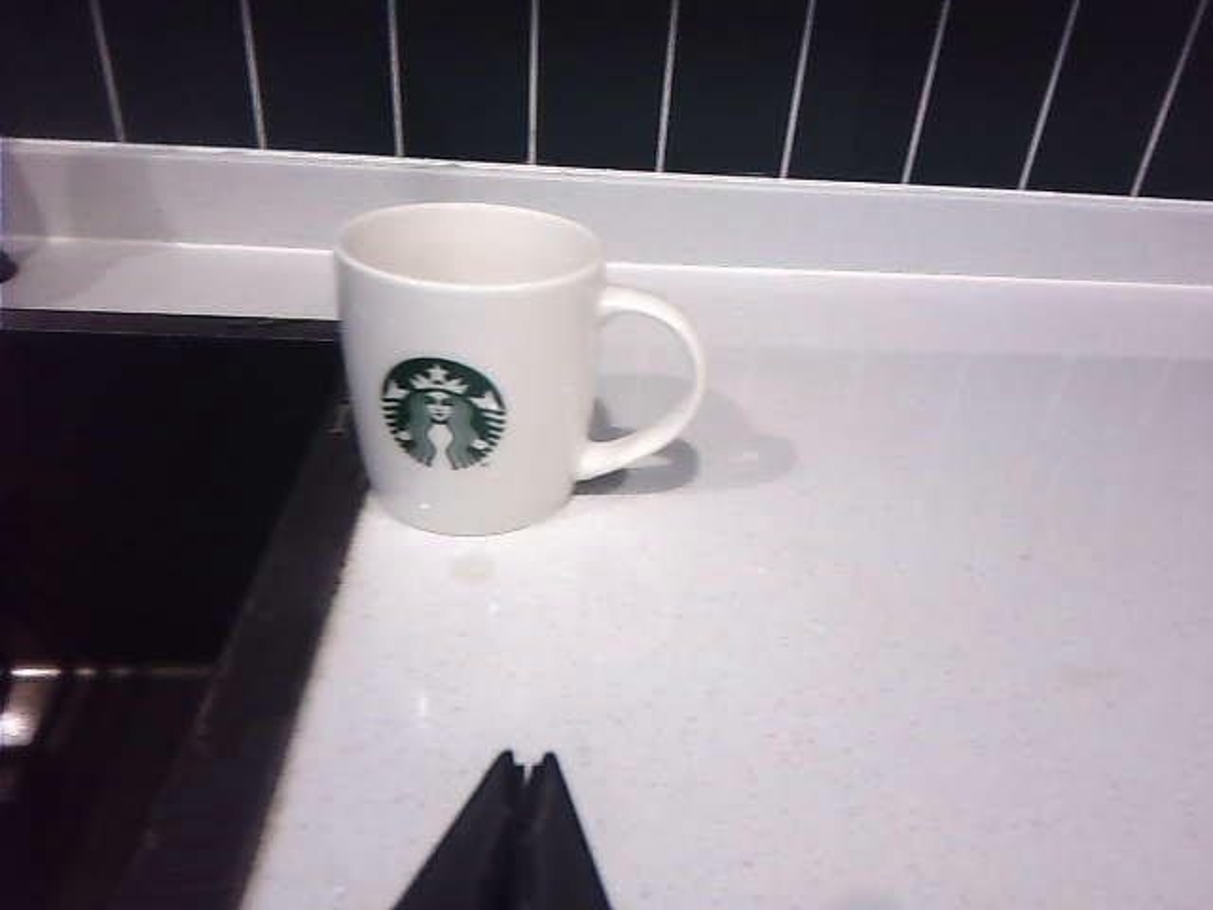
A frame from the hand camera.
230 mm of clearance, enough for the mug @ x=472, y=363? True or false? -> true
